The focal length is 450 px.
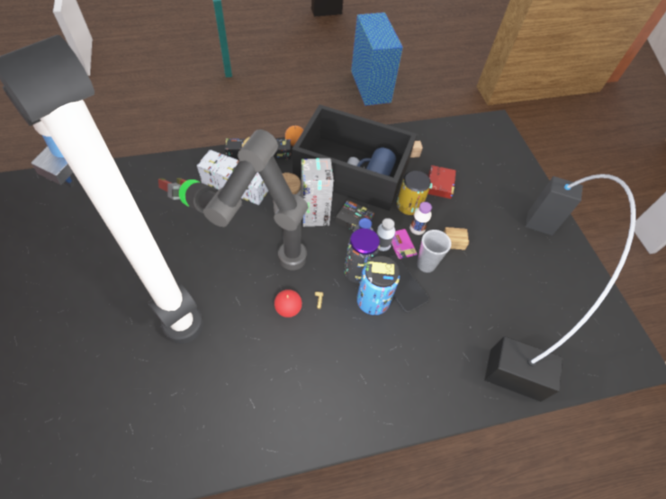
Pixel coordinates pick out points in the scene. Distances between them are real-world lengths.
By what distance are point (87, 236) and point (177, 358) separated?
43.6 centimetres

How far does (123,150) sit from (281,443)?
2.222 meters

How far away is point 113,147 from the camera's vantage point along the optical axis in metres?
2.613

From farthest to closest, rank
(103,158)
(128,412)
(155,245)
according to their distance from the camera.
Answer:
(128,412)
(155,245)
(103,158)

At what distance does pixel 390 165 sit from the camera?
128.9 cm

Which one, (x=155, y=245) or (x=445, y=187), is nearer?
(x=155, y=245)

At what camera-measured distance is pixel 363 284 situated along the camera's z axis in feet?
3.380

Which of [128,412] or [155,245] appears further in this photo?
[128,412]

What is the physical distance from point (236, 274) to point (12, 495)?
626 mm

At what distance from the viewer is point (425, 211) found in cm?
117.4

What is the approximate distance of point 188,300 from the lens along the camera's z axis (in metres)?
0.952

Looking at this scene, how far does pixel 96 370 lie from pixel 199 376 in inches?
8.95

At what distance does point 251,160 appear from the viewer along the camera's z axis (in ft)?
2.876

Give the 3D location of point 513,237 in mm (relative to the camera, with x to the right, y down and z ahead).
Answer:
(503, -32, 1264)

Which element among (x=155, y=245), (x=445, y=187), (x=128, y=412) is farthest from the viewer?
(x=445, y=187)

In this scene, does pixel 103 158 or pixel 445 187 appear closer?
pixel 103 158

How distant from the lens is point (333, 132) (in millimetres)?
1387

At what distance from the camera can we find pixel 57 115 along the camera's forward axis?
52.3cm

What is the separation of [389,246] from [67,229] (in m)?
0.854

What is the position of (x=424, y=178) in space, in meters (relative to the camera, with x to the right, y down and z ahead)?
(0.245, -0.190, 1.216)

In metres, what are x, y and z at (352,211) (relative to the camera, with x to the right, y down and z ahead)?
(0.054, -0.104, 1.244)

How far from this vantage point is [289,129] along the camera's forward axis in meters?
1.367

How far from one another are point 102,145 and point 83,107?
0.059 meters
